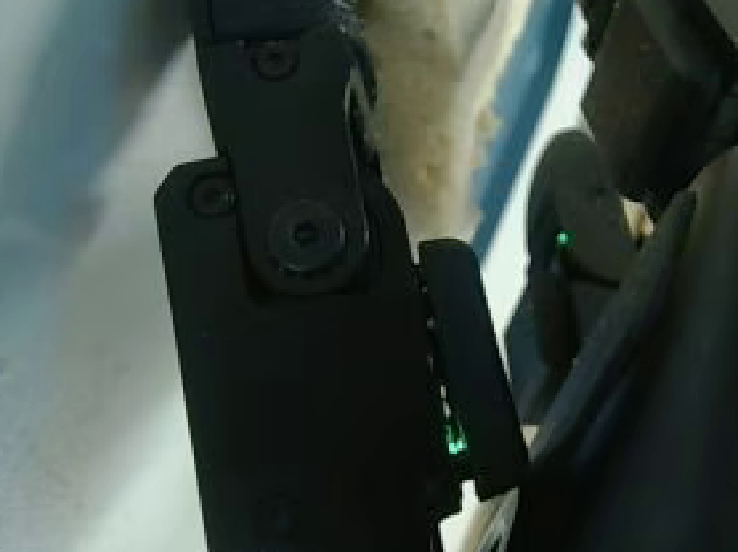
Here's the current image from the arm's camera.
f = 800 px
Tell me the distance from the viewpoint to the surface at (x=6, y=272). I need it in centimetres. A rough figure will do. 9
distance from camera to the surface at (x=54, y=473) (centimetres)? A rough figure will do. 11
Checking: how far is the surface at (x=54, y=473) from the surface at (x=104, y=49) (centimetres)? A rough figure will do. 5
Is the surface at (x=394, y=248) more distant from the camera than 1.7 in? Yes
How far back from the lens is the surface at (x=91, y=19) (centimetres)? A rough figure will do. 9
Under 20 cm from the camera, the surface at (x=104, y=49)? Yes
